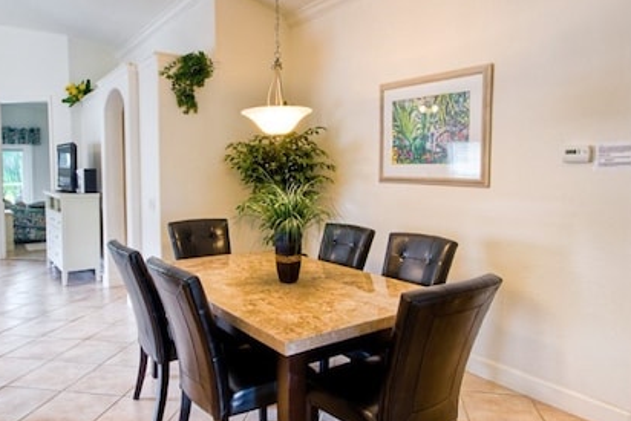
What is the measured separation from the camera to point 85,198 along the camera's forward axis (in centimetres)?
542

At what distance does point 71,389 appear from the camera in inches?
113

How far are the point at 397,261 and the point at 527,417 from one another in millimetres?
1096

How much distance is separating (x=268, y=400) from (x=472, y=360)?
1.75 m

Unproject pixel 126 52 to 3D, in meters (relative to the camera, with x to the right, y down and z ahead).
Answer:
(-2.82, -2.36, 6.58)

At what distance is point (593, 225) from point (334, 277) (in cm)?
141

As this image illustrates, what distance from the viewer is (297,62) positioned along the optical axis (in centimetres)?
453

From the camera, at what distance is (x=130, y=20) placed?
5.42 meters

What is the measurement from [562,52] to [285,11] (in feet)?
8.98

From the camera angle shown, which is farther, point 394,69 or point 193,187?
point 193,187

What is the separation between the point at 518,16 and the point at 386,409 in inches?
92.6

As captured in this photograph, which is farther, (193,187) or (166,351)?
(193,187)

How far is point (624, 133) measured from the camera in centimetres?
234

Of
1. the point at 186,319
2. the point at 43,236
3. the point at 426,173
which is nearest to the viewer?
the point at 186,319

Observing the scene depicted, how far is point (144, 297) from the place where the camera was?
2325 mm

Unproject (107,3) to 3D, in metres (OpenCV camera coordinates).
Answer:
(-2.37, -2.37, 5.01)

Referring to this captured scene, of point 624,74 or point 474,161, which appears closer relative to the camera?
point 624,74

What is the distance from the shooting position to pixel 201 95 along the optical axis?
4.17m

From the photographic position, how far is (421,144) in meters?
3.35

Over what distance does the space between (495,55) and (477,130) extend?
474 millimetres

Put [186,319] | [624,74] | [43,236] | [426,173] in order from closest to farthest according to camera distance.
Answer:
1. [186,319]
2. [624,74]
3. [426,173]
4. [43,236]

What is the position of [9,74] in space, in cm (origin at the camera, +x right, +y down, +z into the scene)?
(-456, -204, 653)

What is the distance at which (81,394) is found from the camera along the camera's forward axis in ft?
9.25
